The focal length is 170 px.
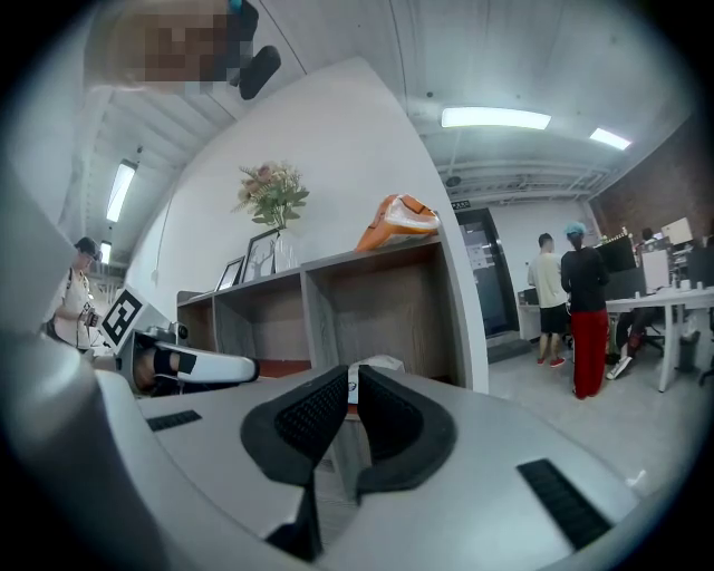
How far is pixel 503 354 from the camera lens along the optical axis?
2016mm

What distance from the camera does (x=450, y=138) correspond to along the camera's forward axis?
1.40 m

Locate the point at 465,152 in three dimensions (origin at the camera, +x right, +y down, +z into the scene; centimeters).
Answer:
(137.8, -167.1, 159.5)

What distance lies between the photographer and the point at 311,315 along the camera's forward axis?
0.30 m

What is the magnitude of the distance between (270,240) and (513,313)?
11.720ft

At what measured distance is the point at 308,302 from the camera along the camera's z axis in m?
0.30

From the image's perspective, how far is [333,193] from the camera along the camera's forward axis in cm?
47.7

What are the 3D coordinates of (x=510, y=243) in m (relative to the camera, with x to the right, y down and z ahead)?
(2.854, -0.745, 2.460)

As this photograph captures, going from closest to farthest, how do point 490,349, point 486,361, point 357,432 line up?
point 486,361 < point 357,432 < point 490,349

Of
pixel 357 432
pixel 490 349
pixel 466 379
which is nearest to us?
pixel 466 379

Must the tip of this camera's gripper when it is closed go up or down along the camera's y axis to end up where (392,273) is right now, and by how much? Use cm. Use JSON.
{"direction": "up", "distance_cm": 7.7}

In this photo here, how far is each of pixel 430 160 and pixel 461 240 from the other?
10.53 inches

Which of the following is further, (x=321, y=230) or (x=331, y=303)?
(x=321, y=230)

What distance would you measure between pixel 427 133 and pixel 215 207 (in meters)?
2.03

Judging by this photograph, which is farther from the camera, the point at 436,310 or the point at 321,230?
the point at 321,230

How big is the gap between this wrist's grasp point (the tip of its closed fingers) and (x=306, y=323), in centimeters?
20.9

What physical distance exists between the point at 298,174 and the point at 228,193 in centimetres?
56.6

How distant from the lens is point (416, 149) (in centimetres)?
42.4

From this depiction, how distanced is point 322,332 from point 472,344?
32.7 centimetres

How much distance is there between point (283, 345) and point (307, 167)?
1.984ft

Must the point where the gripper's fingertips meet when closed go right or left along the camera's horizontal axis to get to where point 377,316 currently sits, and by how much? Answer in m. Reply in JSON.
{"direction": "right", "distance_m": 0.056}

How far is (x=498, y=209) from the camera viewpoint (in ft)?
8.56

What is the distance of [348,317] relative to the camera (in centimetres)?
41.4

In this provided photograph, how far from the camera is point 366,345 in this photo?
1.287ft

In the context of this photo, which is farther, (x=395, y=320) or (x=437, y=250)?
(x=395, y=320)

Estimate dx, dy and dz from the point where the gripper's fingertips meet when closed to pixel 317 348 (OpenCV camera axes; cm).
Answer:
(-6.7, 6.8, 19.1)

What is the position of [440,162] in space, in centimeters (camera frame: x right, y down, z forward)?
(106.2, -155.6, 175.7)
